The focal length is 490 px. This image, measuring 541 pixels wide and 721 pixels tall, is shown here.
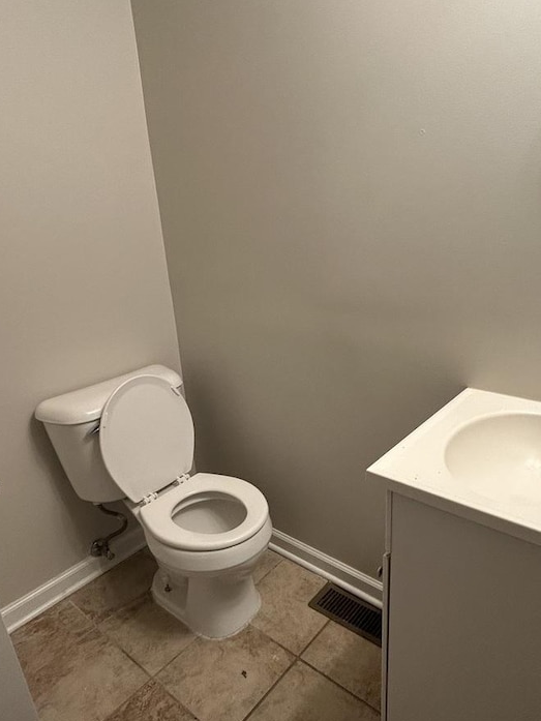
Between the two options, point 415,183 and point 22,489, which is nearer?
point 415,183

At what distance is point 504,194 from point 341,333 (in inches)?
22.4

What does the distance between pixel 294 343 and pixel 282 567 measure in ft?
2.93

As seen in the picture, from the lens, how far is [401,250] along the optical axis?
1.26m

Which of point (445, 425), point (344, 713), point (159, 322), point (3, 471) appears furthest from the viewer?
point (159, 322)

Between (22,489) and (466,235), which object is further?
(22,489)

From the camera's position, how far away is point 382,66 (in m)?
1.18

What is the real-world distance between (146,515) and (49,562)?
525 millimetres

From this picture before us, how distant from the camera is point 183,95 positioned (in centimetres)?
162

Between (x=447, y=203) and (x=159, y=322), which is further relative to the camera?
(x=159, y=322)

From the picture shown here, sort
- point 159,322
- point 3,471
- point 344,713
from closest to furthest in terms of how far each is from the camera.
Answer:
point 344,713 → point 3,471 → point 159,322

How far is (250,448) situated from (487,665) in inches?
46.5

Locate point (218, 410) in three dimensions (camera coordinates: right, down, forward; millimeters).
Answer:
(-205, 201, 1971)

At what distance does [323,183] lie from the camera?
137 centimetres

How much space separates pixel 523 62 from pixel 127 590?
1971 millimetres

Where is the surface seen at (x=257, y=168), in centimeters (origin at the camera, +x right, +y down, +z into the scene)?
(-4, -58, 151)

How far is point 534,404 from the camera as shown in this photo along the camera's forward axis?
111 centimetres

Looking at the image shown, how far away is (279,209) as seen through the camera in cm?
150

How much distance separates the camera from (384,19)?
3.76 feet

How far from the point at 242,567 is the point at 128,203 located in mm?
1282

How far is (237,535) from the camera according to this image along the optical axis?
142 centimetres

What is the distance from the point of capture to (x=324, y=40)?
1263 millimetres

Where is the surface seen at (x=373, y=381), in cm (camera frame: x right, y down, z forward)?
(30, 6, 143)
